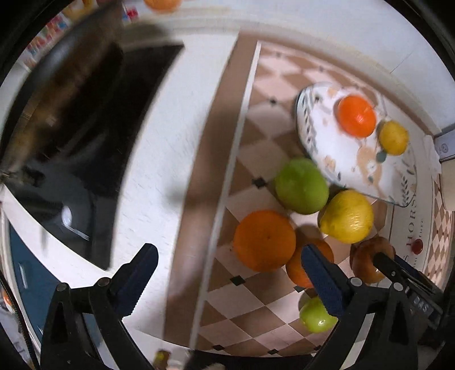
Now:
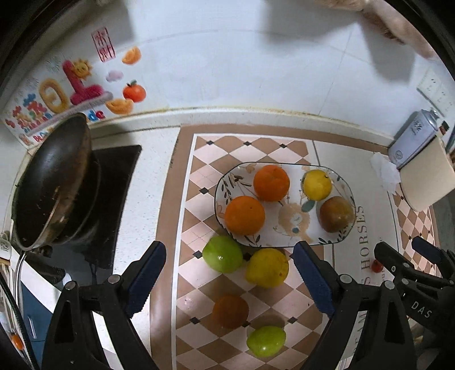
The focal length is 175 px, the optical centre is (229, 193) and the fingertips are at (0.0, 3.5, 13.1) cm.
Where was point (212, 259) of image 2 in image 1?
[291, 190]
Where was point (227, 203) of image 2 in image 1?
[306, 122]
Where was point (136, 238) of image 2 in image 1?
[164, 150]
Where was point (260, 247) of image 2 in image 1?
[343, 187]
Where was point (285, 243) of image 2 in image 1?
[364, 190]
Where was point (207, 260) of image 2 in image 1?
[278, 192]
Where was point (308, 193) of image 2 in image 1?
[384, 143]
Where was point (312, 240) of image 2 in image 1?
[384, 196]
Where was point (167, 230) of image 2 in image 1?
[216, 142]
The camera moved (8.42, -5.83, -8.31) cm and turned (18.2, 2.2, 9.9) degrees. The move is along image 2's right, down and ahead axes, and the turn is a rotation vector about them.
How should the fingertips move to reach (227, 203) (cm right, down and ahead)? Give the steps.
In image 1: (306, 122)
Lens distortion: too large to triangulate
Estimated depth ≈ 30.8 cm
Right of the camera = (x - centre x) * depth / focal length = (227 - 229) * 30.8 / 175 = -0.4 cm
Down from the camera = (y - centre y) * depth / focal length = (203 - 193) * 30.8 / 175 = 1.8 cm
From the fingertips = (right, down, depth) - fingertips = (-0.4, 1.8, 30.8) - (0.0, 3.5, 13.1) = (-0.4, -1.7, 17.7) cm
Would the fingertips close on that exact spot? no
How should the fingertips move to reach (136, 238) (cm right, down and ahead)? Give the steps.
In image 1: (164, 150)
Lens distortion: too large to triangulate
Estimated depth ≈ 29.4 cm
Right of the camera ≈ -17.8 cm
Down from the camera ≈ 8.7 cm
From the fingertips = (right, down, depth) - fingertips = (-17.8, 8.7, 29.4) - (0.0, 3.5, 13.1) = (-17.8, 5.2, 16.3) cm
Would the fingertips close on that exact spot? no
